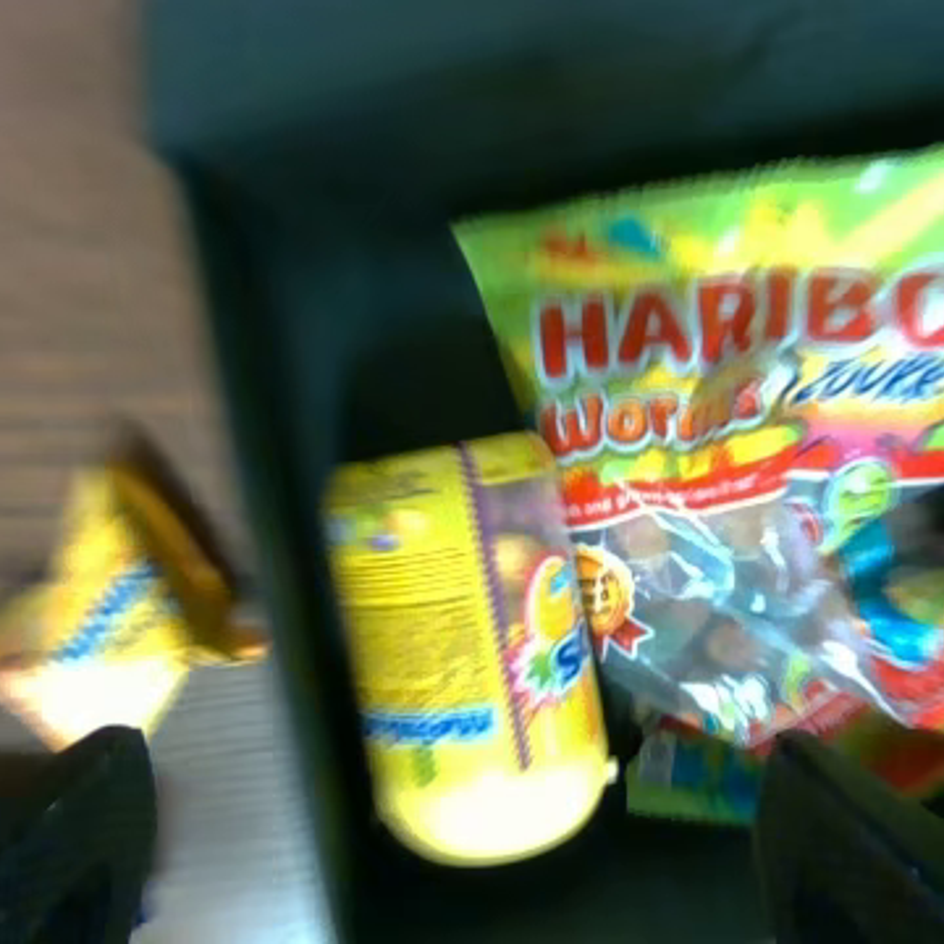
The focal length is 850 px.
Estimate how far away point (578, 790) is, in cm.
18.4
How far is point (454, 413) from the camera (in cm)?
23.9
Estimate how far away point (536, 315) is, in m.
0.222
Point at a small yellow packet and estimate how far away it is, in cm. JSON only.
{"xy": [82, 656], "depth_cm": 20.1}
